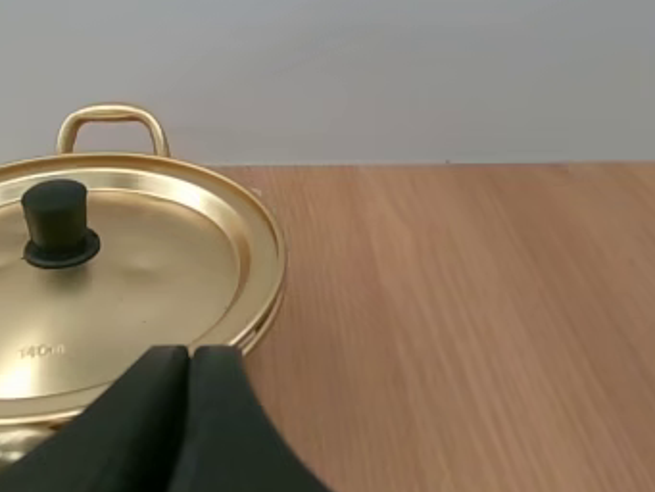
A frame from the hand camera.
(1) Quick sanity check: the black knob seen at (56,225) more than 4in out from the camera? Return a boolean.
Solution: true
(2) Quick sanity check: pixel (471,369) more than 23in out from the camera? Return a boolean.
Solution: false
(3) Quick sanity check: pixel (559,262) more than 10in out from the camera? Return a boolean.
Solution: true
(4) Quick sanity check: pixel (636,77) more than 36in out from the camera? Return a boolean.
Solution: false
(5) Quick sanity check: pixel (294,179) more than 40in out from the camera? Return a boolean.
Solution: false
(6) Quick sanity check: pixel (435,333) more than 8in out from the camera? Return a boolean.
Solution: true
